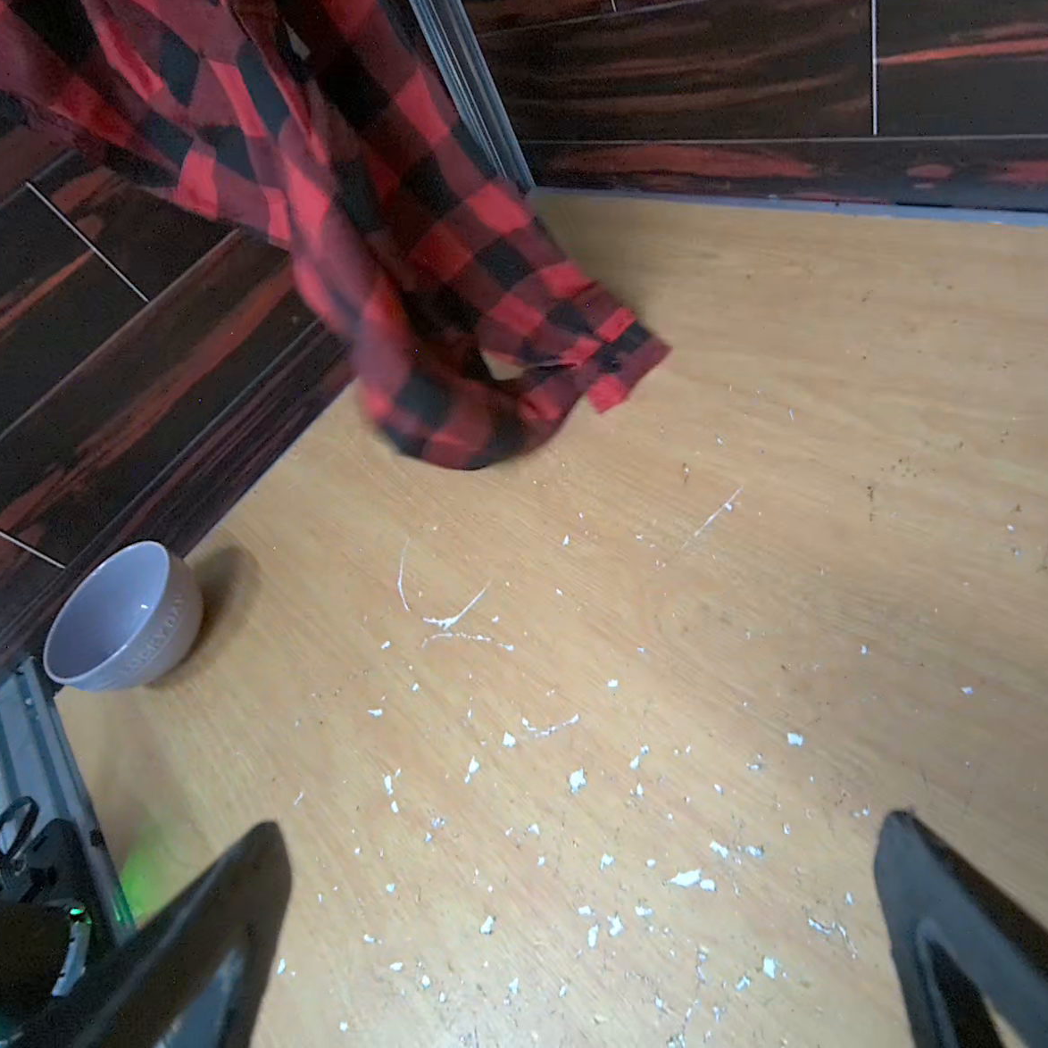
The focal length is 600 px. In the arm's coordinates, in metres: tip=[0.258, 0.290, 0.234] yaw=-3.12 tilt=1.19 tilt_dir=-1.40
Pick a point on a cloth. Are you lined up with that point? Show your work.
Cloth: at (258, 94)
Going straight down, the gripper lands at: (750, 960)
Offset right in the image: about -0.149 m
Offset up in the image: about 0.331 m
Image right, in the arm's axes = (cos(yaw), sin(yaw)) = (cos(-3.12), sin(-3.12)) = (-1.000, -0.022)
Image up, in the arm's axes = (-sin(yaw), cos(yaw)) = (0.022, -1.000)
Move = offset right * image right + offset up * image up = -0.149 * (-1.000, -0.022) + 0.331 * (0.022, -1.000) = (0.156, -0.328) m
New position = tip + move = (0.258, 0.290) + (0.156, -0.328) = (0.414, -0.038) m
Length of the move = sqrt(0.156^2 + (-0.328)^2) = 0.363 m
Lined up (within 0.02 m)? 0.363 >= 0.02, so no
